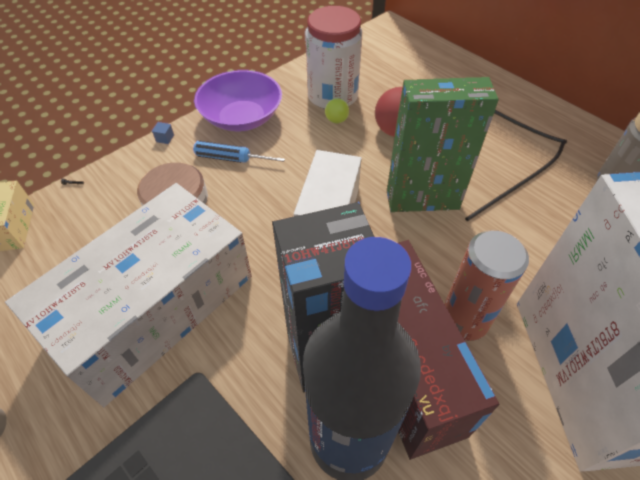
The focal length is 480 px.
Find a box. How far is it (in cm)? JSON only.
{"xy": [134, 292], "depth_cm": 45.6}
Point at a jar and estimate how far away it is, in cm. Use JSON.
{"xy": [333, 55], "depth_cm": 67.1}
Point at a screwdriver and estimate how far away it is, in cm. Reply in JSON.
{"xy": [226, 152], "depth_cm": 67.0}
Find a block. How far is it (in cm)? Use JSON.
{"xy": [163, 133], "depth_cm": 69.2}
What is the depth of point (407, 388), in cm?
28.8
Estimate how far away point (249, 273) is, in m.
0.558
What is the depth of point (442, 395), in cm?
38.1
